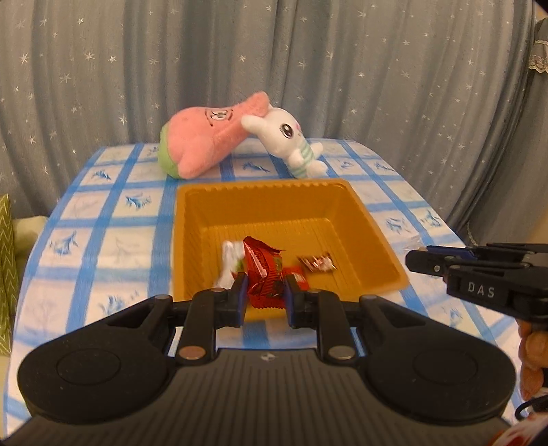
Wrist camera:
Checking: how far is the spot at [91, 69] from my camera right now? ~46.6 centimetres
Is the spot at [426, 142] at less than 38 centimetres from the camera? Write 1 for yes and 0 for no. 0
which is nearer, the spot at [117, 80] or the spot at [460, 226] the spot at [117, 80]
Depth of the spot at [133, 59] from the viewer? ~50.0 centimetres
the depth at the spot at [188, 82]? ~61.9 centimetres
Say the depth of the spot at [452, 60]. ~65.6 centimetres
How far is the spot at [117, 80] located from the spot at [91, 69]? ~9.0 centimetres
